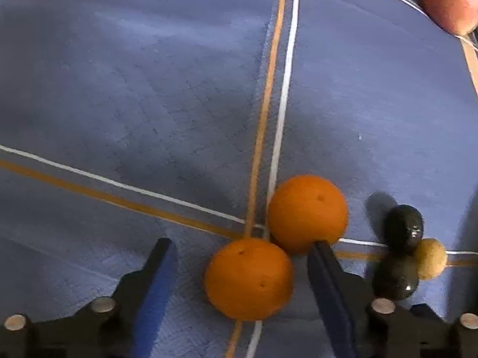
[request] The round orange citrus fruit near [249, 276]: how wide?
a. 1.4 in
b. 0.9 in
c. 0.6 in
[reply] a
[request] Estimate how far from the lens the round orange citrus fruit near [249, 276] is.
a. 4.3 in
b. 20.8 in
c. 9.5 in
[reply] a
